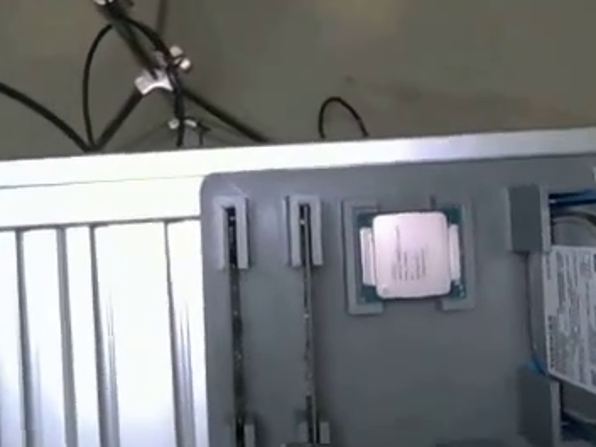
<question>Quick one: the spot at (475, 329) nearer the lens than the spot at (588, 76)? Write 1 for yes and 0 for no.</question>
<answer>1</answer>
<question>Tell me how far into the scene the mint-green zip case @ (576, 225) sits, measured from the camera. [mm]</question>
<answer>No mint-green zip case in view, so I can't say.</answer>
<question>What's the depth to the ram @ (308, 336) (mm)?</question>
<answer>Close to 339 millimetres.</answer>
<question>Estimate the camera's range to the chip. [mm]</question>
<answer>It's roughly 336 millimetres from the lens.</answer>
